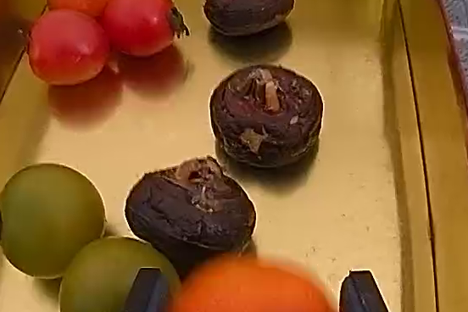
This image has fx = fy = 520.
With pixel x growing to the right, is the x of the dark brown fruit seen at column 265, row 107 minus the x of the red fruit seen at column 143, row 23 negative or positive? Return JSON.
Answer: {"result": "positive"}
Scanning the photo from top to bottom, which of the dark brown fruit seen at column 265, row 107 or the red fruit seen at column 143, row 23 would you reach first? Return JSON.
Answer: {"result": "the red fruit"}
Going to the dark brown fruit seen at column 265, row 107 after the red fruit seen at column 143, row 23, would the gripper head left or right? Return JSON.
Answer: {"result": "right"}
